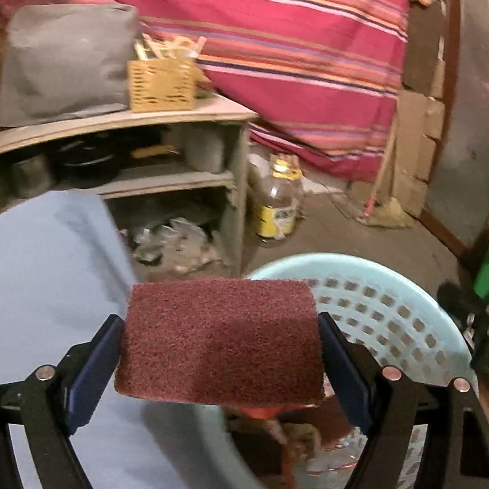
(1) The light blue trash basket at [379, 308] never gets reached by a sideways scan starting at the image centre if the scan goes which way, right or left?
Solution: Left
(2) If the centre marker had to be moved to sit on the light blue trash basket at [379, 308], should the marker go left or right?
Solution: Right
